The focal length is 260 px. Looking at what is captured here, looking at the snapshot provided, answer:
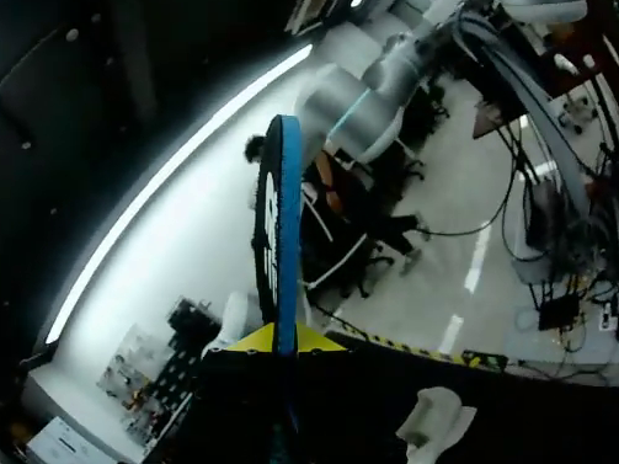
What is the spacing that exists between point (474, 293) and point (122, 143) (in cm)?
383.5

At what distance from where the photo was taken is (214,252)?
2.99 metres

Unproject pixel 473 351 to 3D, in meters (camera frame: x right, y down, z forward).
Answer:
(0.864, 0.618, 1.054)

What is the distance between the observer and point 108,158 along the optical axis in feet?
7.92

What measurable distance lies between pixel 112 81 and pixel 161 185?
153.5cm

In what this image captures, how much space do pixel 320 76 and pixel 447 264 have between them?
1.76 meters

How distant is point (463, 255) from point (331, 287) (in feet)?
5.87

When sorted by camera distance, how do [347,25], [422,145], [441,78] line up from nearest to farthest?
[422,145], [347,25], [441,78]

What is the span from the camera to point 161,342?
2363 mm

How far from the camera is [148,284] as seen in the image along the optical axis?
8.700 feet

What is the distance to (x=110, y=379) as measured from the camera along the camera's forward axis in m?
2.20

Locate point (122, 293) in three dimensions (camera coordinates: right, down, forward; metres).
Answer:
(-2.269, 0.781, 2.522)

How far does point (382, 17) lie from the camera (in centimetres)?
477.5

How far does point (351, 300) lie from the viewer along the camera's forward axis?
101.53 inches

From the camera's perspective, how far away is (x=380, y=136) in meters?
0.40

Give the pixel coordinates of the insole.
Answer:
[276,220]

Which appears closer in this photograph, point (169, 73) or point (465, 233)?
point (465, 233)

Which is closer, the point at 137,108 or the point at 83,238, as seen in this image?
the point at 137,108
